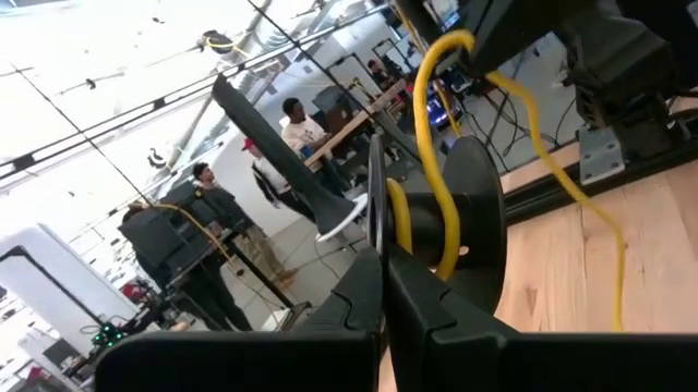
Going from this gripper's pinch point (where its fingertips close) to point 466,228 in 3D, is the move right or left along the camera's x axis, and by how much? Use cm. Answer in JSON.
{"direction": "right", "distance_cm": 3.3}

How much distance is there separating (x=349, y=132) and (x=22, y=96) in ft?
9.133

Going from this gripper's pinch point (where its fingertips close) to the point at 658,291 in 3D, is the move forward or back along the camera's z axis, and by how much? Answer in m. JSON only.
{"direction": "forward", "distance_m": 0.195}

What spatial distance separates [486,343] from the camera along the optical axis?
0.135ft

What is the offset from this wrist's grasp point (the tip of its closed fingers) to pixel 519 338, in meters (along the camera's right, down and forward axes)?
(0.008, -0.004, -0.072)

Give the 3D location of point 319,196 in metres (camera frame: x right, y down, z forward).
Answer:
(-0.177, -0.015, 1.909)

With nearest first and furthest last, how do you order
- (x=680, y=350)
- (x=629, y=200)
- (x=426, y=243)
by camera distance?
(x=680, y=350) → (x=426, y=243) → (x=629, y=200)

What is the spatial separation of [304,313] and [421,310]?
2936 mm

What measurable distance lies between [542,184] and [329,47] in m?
4.573

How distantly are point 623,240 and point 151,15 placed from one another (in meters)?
3.641

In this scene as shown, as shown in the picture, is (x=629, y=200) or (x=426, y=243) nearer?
(x=426, y=243)

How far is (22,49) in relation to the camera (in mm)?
2431

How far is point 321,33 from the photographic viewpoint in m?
4.614

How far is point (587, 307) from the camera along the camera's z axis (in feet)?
1.116

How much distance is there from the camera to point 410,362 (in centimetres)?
7.3

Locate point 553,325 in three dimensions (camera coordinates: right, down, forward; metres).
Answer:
(0.202, 0.126, 0.350)

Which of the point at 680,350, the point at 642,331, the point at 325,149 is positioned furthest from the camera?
the point at 325,149

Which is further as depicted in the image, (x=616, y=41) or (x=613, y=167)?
(x=613, y=167)

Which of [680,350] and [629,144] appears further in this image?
[629,144]

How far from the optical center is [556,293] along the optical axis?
1.252 ft

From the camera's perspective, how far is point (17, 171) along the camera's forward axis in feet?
8.407

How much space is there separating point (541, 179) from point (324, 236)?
1.386 meters

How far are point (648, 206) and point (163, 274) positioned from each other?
256.6 cm

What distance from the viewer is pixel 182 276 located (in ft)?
7.578

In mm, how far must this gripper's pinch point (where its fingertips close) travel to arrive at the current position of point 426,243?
21

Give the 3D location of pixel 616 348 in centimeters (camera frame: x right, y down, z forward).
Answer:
(2.6, 1.5, 3.4)

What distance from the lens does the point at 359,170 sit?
3342 millimetres
